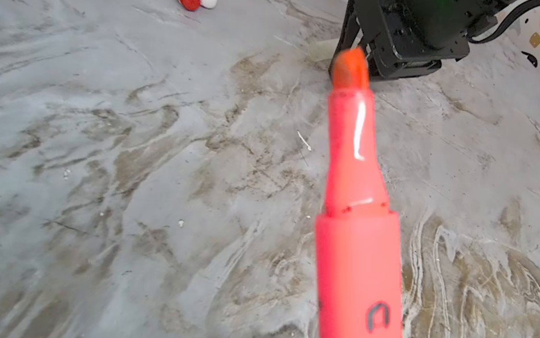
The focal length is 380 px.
### How far from the camera would you say the pink-red pen near x=358, y=296 is? Give it in cm.
6.1 centimeters

### How far from the camera would you say the point at x=422, y=200 is? Give it in cm.
29.2 centimeters

### How far from the camera would you say the point at x=256, y=28 is? Give it in cm.
36.6 centimeters

